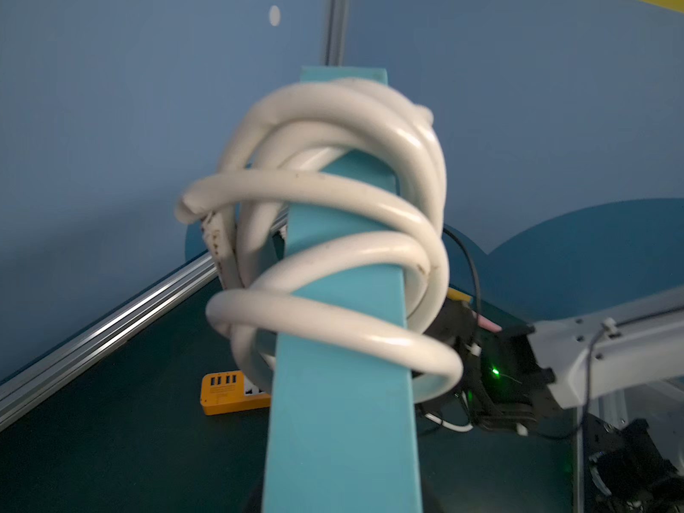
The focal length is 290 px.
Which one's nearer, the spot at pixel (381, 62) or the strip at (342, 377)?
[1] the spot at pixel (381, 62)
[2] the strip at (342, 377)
2

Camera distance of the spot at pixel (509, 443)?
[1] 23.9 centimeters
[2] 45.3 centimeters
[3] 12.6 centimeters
2

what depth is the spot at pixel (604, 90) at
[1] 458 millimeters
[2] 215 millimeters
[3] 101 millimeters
1

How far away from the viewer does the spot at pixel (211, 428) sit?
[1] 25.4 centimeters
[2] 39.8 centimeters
2

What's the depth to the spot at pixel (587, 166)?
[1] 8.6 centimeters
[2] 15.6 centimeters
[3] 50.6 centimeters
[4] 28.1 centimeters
3

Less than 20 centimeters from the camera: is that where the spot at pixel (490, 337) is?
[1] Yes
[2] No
2

